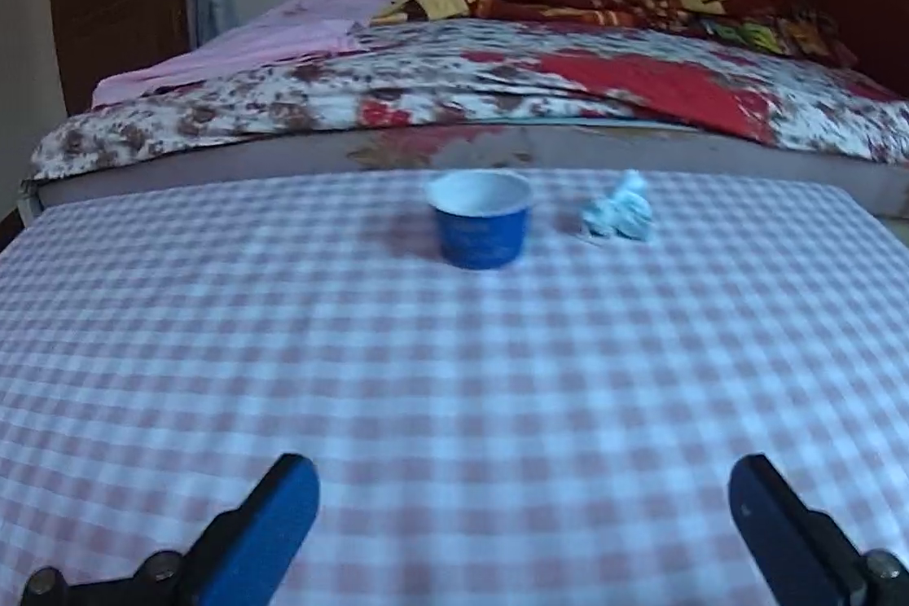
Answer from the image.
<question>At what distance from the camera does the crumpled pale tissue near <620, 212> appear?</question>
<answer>Approximately 40.9 cm.</answer>
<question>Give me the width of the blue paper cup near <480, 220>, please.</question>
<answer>Approximately 6.7 cm.</answer>
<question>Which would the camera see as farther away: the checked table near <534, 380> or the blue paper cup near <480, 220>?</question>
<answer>The blue paper cup.</answer>
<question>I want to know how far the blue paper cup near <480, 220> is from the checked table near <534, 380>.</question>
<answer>Approximately 12.0 cm.</answer>
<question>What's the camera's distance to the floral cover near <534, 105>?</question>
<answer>Approximately 55.2 cm.</answer>
